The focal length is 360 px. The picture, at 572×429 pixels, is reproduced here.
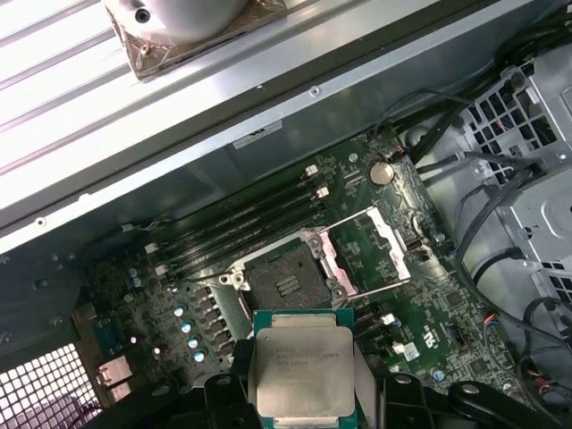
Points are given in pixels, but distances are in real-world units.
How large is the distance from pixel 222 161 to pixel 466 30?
0.143 metres

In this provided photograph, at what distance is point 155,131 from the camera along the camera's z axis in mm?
335

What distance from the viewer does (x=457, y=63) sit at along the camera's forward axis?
0.784 ft

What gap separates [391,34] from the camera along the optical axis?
16.1 centimetres

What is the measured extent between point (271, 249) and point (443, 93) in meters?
0.191

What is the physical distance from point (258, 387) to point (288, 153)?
174mm

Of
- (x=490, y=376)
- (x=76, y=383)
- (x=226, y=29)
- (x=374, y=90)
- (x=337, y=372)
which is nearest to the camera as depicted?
(x=337, y=372)

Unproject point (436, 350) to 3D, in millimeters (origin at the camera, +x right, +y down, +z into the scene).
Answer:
(128, 111, 296)

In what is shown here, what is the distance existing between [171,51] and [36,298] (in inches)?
9.50

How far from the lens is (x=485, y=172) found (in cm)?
31.5

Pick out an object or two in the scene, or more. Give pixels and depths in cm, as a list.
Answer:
- cpu cover (380, 246): 30.3 cm

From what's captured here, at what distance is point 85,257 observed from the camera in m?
0.274

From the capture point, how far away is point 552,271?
11.63 inches

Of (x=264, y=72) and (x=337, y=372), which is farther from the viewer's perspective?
(x=264, y=72)

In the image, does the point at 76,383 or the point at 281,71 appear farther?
the point at 281,71

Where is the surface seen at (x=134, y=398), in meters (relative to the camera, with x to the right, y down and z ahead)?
(-0.043, 0.052, 0.101)

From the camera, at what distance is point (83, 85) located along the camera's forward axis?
34.3 cm

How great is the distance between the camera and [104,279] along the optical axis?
1.004 ft
